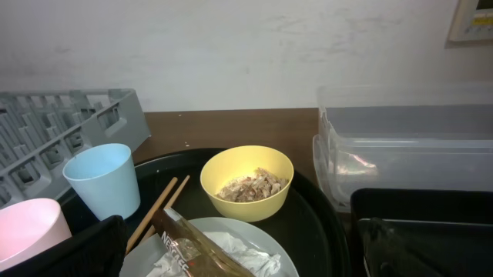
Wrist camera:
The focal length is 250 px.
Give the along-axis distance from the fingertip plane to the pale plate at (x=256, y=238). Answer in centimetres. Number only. 12.9
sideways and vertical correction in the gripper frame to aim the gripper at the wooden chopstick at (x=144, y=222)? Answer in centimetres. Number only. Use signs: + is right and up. (-12.9, -16.0)
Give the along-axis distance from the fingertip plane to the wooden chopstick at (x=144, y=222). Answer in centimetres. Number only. 17.2
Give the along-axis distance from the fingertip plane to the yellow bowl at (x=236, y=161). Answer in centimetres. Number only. 25.7
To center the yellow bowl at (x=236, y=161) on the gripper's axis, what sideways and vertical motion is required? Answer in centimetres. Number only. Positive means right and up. (-1.3, -11.9)
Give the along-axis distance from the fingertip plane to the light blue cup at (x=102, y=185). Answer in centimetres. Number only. 16.2
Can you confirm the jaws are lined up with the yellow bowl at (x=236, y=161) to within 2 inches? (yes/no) no
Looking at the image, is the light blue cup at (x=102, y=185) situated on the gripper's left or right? left
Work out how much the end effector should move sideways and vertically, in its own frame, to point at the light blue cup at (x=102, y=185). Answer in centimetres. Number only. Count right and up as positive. (-16.3, -9.5)
